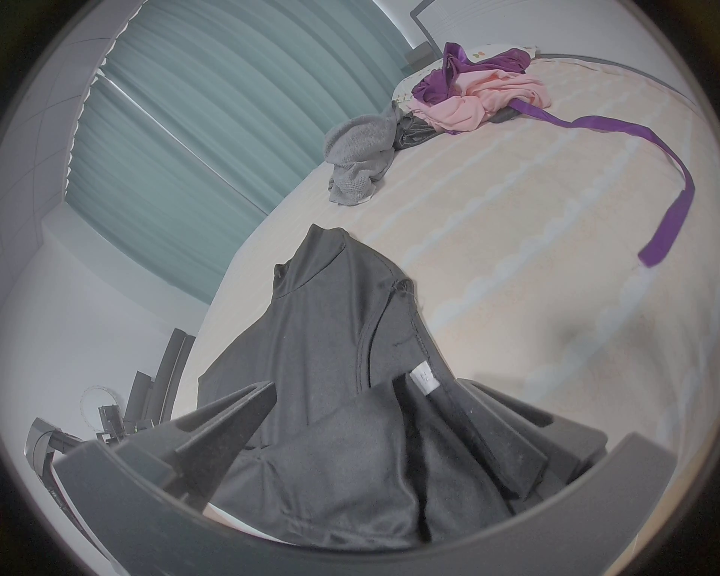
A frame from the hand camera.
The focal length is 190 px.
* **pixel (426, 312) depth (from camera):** 6 inches
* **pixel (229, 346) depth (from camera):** 15 inches
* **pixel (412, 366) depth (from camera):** 5 inches
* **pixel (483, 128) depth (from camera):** 9 inches
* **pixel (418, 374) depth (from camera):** 5 inches
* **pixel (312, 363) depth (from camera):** 8 inches
